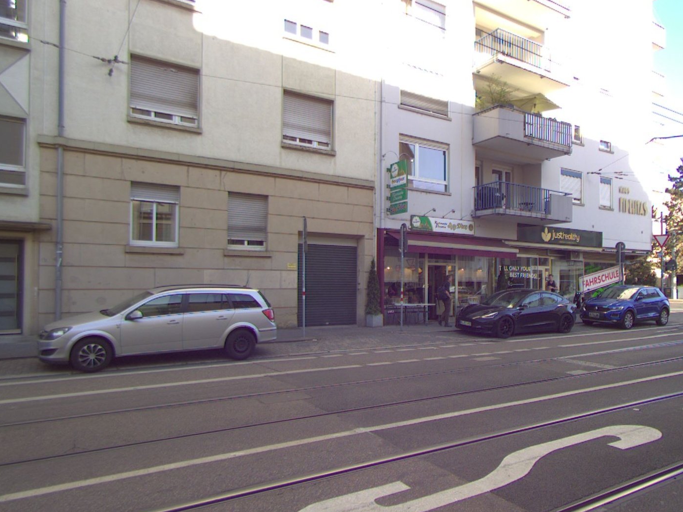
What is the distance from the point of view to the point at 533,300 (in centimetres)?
1554

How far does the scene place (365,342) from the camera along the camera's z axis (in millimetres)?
12376

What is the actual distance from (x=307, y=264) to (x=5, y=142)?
9009mm

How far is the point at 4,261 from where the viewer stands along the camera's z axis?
1255 cm

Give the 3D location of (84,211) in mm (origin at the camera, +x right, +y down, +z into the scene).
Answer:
(-6312, -1041, 12859)

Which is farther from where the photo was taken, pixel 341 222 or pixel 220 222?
pixel 341 222

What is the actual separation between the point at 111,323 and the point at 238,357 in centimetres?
241

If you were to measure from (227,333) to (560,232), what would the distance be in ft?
54.9

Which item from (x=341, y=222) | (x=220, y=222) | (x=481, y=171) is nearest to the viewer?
(x=220, y=222)

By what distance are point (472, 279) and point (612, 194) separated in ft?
30.6

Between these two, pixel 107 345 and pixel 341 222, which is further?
pixel 341 222

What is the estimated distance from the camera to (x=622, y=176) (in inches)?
935

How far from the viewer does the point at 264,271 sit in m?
14.9

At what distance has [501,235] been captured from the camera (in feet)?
64.5

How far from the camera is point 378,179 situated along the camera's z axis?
55.1ft

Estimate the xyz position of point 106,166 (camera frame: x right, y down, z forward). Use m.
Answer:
(-5.91, -2.17, 13.12)

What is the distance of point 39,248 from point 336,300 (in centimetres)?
820

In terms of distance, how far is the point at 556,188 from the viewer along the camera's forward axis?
1901 centimetres

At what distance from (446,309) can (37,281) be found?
38.3 feet

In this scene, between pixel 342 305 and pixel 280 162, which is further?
pixel 342 305

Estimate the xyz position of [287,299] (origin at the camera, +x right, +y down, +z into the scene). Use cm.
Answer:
(-161, 129, 1519)

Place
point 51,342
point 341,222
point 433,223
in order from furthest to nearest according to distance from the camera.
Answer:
1. point 433,223
2. point 341,222
3. point 51,342

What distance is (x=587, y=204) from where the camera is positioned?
22277mm
